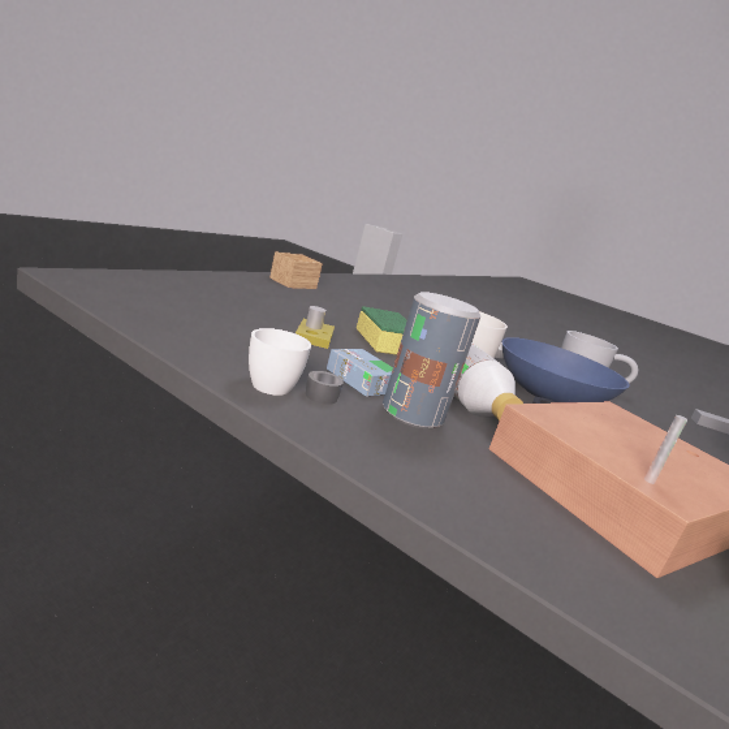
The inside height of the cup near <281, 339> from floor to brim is 4.6 cm.
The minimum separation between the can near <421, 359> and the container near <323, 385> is 4.6 cm.
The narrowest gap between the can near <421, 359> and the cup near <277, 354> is 8.5 cm.
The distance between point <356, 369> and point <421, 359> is 9.6 cm.
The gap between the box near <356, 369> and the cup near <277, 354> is 6.5 cm.
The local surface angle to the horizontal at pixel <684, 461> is 0°.
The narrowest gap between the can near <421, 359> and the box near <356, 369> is 1.2 cm.
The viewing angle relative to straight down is 71°.
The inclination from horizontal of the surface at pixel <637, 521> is 90°.
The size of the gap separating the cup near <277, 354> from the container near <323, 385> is 0.7 cm.
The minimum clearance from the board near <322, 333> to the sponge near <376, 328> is 4.8 cm.
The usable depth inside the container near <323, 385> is 1.7 cm.
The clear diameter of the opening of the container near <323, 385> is 2.6 cm.
